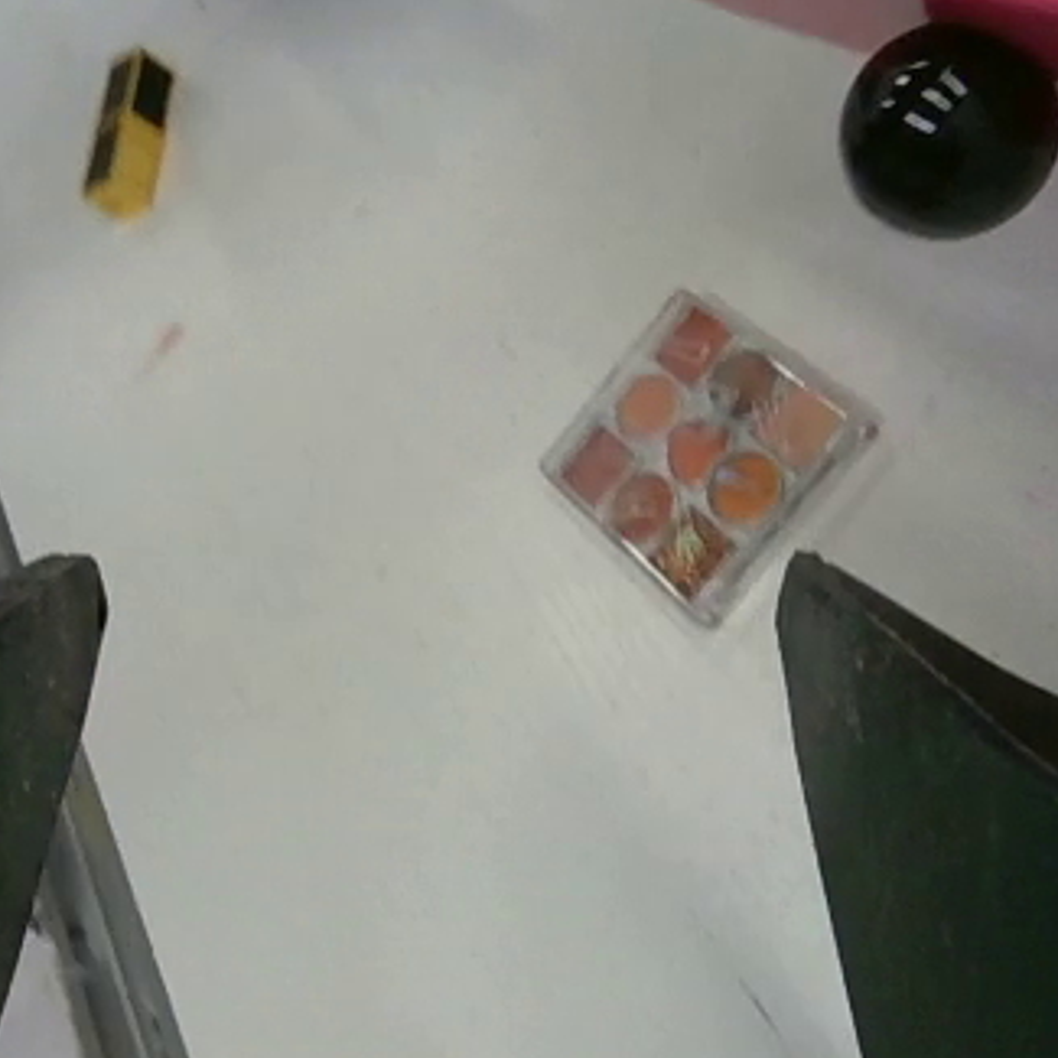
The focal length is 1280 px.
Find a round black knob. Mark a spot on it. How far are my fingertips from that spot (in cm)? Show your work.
Where the fingertips would meet: pixel (438, 588), depth ≈ 14.9 cm
Round black knob: pixel (952, 125), depth ≈ 17.4 cm
Forward = object depth - fingertip depth = 17.4 - 14.9 = 2.5 cm
Right of the fingertips ≈ 6.9 cm
Down from the fingertips ≈ -6.0 cm
Total distance = √(forward² + right² + down²) = √(2.5² + 6.9² + (-6.0)²) = 9.5 cm
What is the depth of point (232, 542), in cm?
44.4
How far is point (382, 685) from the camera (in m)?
0.380
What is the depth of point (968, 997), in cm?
9.5
